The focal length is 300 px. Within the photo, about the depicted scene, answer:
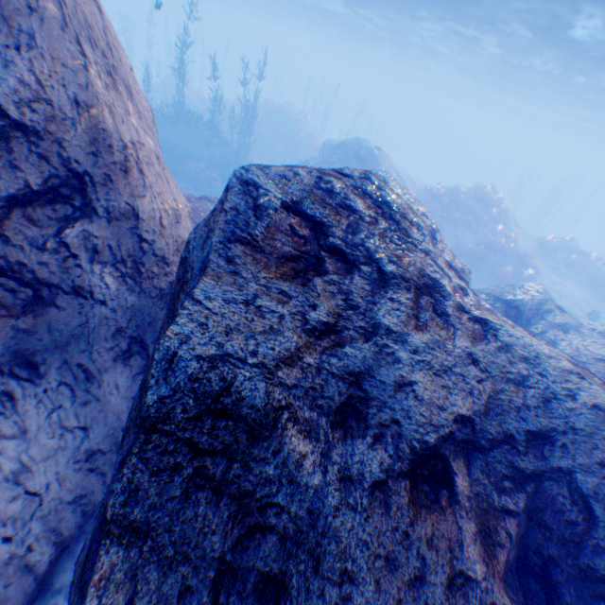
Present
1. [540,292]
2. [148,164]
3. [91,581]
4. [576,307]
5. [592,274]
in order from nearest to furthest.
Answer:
[91,581] < [148,164] < [540,292] < [576,307] < [592,274]

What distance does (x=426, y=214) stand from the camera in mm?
6711

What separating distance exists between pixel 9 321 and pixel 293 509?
3.52 metres

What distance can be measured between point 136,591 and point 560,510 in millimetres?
4279

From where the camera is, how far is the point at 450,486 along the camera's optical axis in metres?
3.04

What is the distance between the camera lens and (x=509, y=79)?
2922cm

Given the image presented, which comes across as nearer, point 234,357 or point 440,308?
point 234,357

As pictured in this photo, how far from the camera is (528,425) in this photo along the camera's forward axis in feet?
12.1

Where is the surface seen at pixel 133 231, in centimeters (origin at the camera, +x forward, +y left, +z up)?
(396, 221, 93)

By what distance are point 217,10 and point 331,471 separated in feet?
249

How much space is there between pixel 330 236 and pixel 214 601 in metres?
3.32

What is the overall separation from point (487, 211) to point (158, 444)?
84.6 feet

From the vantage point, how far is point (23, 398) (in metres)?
3.37

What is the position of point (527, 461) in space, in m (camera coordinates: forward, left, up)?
(3.54, -2.64, -1.86)

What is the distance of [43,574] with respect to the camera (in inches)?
127

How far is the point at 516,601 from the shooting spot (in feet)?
10.1

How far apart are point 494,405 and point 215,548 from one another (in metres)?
3.37

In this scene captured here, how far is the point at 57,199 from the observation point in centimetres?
339

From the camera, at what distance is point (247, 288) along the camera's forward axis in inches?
110

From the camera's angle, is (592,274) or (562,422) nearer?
(562,422)

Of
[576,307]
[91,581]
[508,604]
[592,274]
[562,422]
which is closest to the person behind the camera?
[91,581]

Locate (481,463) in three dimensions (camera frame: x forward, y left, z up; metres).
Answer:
(3.46, -2.05, -1.84)
